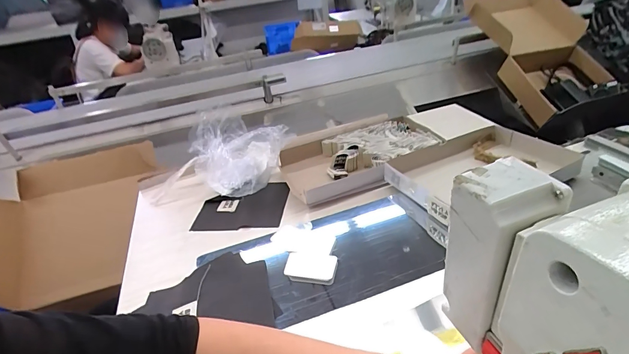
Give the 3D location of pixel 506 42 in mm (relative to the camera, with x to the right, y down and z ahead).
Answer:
(719, -505, 1324)

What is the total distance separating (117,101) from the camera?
4.713 feet

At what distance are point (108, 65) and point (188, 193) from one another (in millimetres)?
1636

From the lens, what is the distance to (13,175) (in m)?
1.029

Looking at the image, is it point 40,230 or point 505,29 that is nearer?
point 40,230

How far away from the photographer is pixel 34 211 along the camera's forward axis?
31.63 inches

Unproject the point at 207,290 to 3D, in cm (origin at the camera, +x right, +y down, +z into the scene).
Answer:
(-14.2, 15.2, 47.0)

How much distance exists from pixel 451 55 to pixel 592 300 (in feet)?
4.677

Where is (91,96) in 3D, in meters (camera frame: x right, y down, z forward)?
(-0.916, -0.331, 1.453)

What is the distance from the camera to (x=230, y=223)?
2.063ft

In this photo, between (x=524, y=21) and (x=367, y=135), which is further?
(x=524, y=21)

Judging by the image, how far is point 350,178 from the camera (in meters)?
0.662

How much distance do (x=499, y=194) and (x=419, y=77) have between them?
4.080 ft

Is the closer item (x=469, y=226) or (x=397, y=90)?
(x=469, y=226)

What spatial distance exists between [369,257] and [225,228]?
0.268m

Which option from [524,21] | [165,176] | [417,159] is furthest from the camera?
[524,21]

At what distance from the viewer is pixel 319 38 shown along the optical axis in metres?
2.001

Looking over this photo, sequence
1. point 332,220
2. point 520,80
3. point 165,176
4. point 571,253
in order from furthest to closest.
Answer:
1. point 520,80
2. point 165,176
3. point 332,220
4. point 571,253

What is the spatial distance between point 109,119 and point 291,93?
56.5 cm

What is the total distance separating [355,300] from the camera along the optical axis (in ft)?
1.451

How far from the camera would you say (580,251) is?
0.469ft

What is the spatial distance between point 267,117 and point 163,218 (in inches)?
23.60

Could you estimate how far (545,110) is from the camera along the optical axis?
1.215 m
